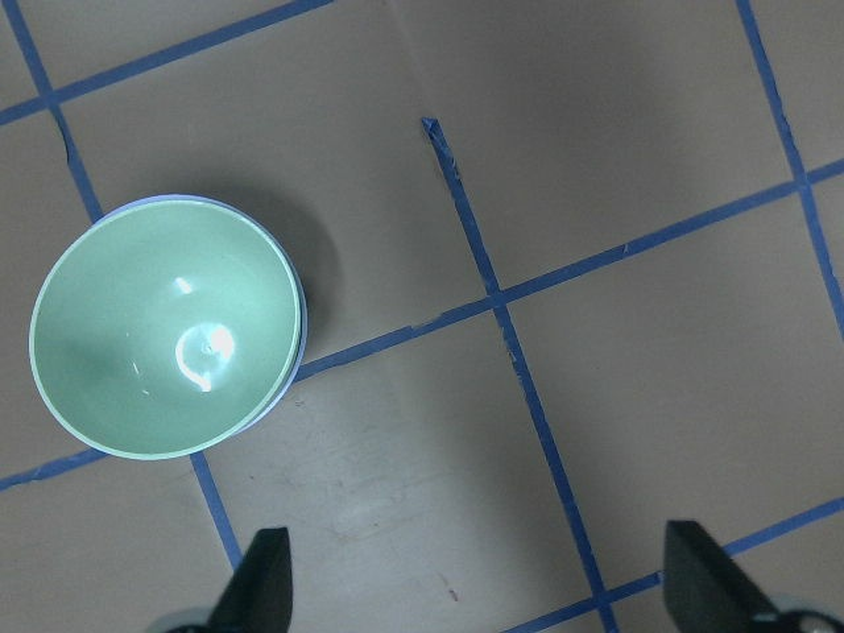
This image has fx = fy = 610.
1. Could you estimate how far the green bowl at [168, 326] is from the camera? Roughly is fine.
42 centimetres
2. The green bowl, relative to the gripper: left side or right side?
Left
